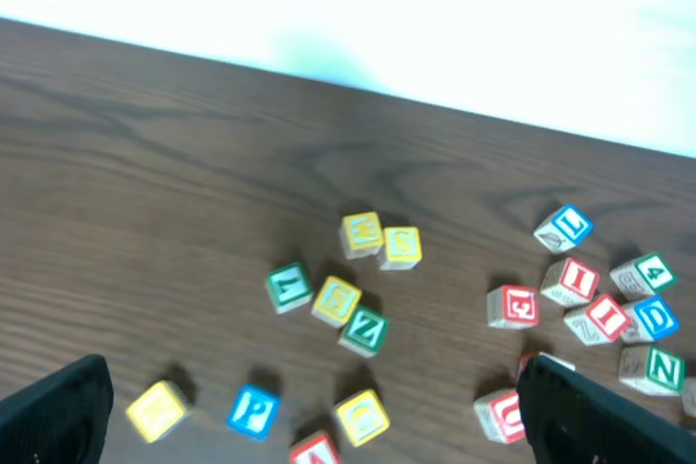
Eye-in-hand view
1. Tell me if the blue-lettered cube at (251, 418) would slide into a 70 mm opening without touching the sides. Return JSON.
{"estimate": true}
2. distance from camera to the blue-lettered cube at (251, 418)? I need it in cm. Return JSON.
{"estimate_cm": 30.3}
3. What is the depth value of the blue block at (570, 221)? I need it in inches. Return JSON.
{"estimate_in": 14.8}
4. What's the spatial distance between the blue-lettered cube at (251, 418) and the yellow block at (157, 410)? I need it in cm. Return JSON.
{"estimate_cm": 6.8}
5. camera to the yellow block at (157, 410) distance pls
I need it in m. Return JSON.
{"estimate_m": 0.301}
